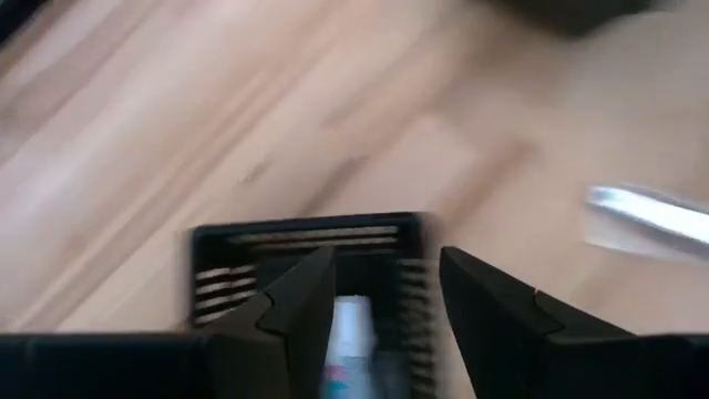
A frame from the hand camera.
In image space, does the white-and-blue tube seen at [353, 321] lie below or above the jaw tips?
Below
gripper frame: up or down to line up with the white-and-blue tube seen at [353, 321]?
Down
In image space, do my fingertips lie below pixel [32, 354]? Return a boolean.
False
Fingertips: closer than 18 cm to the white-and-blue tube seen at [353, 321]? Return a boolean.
True
